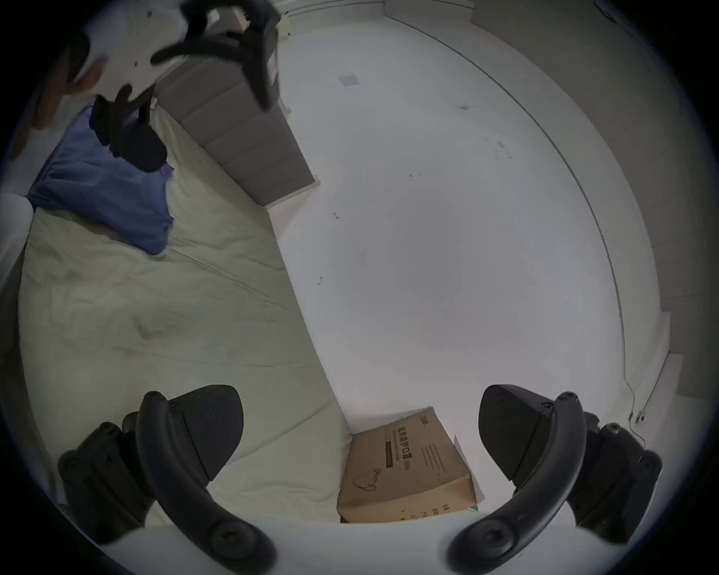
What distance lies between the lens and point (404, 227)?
118.2cm

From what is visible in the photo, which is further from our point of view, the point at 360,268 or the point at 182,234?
the point at 360,268

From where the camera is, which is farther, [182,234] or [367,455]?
[367,455]

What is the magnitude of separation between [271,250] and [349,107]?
133.5 cm

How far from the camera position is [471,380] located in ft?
3.46

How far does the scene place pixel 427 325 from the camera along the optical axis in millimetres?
1114

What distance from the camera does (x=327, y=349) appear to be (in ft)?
3.73

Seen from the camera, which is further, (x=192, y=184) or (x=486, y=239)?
(x=486, y=239)

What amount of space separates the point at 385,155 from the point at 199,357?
145.3 centimetres

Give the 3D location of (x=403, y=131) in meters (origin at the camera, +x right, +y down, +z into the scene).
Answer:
(0.324, -1.136, 1.254)

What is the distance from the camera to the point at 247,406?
428 mm

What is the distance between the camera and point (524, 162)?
118.9 cm

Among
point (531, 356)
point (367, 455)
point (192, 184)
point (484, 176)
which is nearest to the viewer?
point (192, 184)

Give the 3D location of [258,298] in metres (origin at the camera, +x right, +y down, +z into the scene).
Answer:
(-0.371, 0.038, 0.730)

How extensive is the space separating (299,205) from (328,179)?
258 mm

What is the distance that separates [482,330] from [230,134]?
156.7 cm

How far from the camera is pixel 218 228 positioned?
0.59 m

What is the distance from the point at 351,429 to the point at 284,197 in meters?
1.45

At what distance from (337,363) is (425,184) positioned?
1.20 metres

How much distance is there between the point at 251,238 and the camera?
0.85m

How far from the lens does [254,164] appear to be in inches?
32.15

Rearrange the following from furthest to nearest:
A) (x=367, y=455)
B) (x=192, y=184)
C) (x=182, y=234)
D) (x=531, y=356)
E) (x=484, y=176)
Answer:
(x=484, y=176) > (x=531, y=356) > (x=367, y=455) > (x=192, y=184) > (x=182, y=234)

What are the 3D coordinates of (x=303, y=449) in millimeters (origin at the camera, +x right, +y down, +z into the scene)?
(-181, 524, 548)
